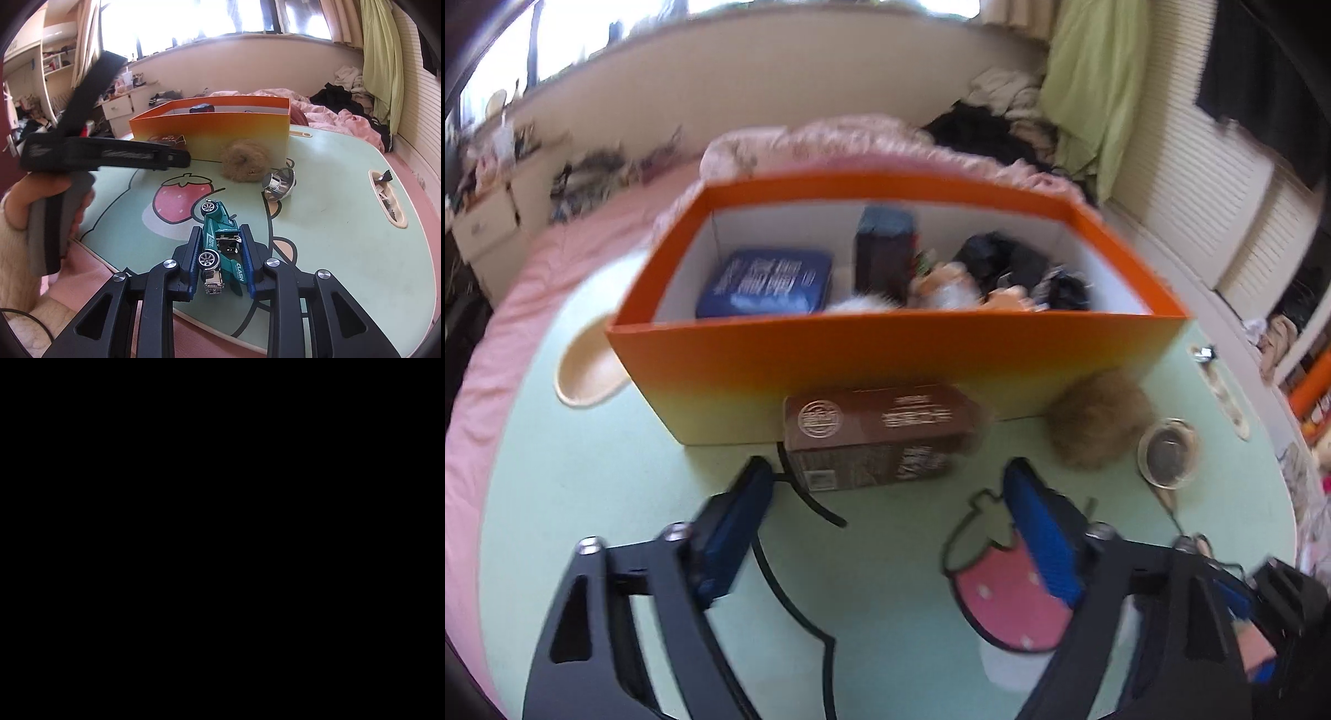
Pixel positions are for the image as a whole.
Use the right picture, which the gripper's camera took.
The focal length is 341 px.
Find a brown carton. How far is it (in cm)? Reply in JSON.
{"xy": [871, 438], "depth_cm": 10.1}
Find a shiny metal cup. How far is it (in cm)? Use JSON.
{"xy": [1167, 452], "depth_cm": 14.5}
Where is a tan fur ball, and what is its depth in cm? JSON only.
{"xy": [1098, 421], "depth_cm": 13.1}
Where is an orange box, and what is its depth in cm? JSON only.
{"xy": [888, 354], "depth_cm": 10.3}
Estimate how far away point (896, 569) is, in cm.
11.6
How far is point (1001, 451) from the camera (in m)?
0.150
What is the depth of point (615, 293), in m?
0.184
